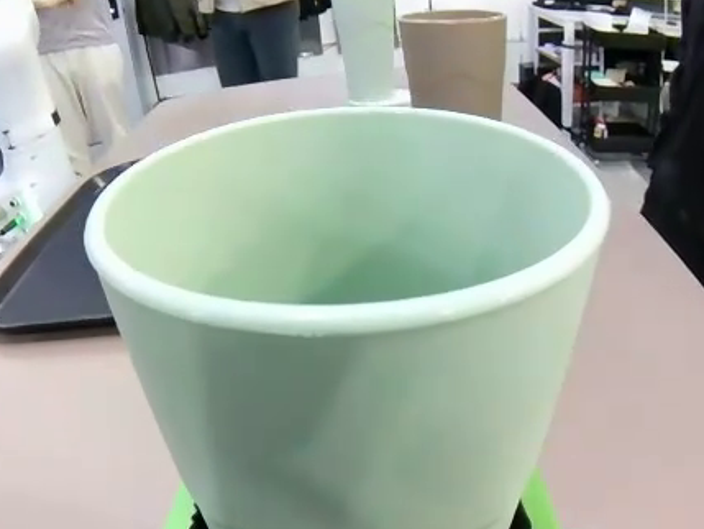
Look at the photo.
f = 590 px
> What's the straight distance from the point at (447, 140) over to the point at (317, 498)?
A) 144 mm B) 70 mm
B
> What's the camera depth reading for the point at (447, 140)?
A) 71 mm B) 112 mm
B
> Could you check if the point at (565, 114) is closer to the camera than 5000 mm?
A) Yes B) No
A
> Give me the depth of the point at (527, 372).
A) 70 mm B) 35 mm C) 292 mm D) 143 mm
A
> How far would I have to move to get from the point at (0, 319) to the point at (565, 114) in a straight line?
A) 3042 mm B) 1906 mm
A
